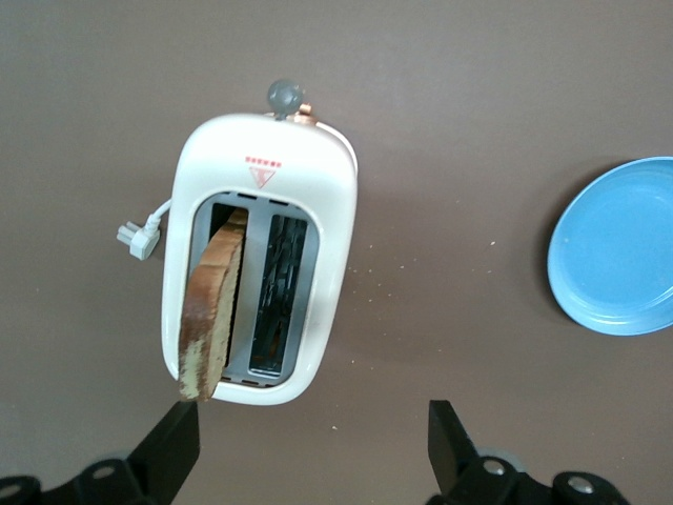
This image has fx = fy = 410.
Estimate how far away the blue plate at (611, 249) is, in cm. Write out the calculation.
Physical span ~ 18.6 cm
Edges: (610, 170), (610, 334)
Apparent span = 334 - 170 = 164 px
Depth = focal length * physical span / apparent span = 410 * 18.6 / 164 = 46.5 cm
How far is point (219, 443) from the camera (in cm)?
53.4
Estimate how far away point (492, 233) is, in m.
0.448
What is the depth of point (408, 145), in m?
0.421
